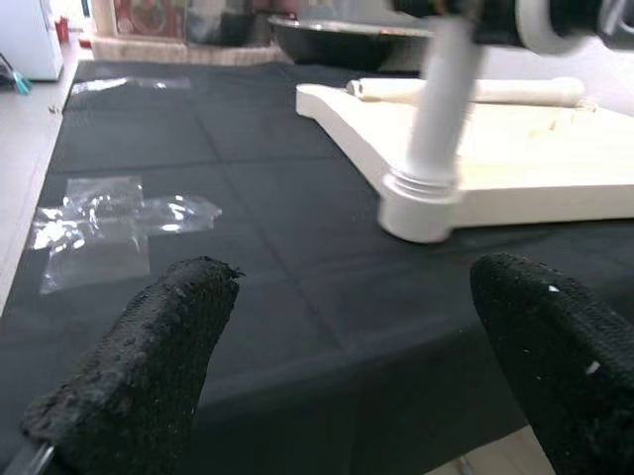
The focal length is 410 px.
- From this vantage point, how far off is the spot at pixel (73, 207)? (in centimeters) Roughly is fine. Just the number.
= 28
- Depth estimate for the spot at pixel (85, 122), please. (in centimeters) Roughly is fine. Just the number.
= 42
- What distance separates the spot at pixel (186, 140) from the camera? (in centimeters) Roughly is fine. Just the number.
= 41
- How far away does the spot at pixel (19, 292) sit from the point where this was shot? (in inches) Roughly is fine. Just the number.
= 8
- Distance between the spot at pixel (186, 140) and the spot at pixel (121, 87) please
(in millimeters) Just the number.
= 225
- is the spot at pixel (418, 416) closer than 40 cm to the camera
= Yes
